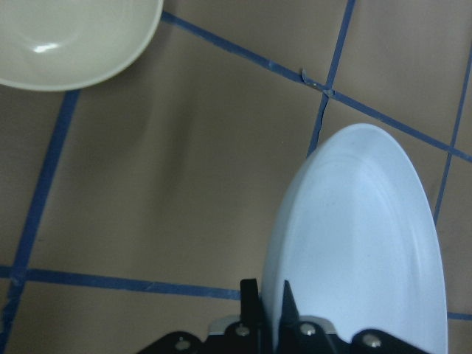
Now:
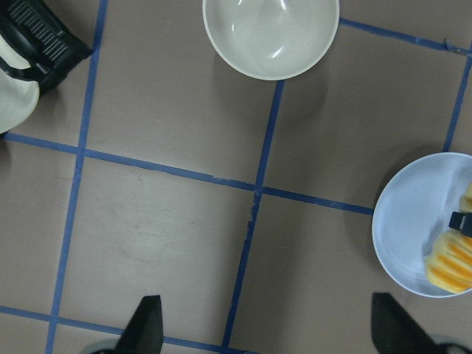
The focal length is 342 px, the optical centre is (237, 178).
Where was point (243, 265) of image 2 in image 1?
out of view
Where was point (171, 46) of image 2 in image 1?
out of view
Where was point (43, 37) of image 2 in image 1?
out of view
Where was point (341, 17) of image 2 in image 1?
[175, 14]
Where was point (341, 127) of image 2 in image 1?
[169, 173]
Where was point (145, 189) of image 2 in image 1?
out of view
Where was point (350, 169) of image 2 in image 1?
[181, 234]
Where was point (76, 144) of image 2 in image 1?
out of view
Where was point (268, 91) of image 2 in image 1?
[48, 108]
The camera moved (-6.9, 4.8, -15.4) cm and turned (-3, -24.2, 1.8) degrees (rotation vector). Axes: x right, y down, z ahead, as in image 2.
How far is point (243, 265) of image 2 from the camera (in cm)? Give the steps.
In image 1: out of view, so can't triangulate
Depth ≈ 47.9 cm
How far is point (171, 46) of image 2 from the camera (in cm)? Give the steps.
In image 1: out of view, so can't triangulate
Depth ≈ 44.1 cm
